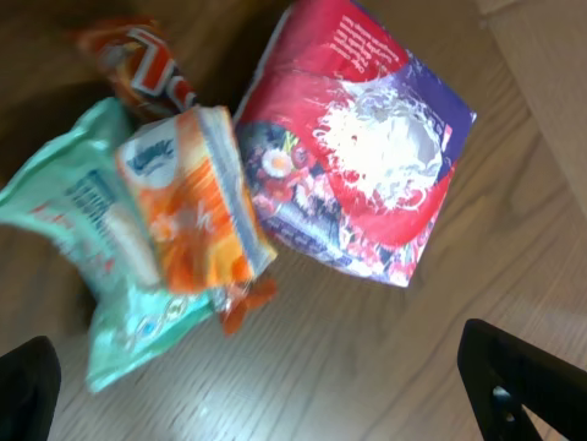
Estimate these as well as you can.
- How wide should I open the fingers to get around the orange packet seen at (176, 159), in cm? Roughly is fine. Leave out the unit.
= 5
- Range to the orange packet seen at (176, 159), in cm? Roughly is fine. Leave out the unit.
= 16
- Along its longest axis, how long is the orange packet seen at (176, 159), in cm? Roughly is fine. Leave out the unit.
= 7
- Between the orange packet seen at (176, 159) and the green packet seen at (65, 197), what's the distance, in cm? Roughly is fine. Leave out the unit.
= 5
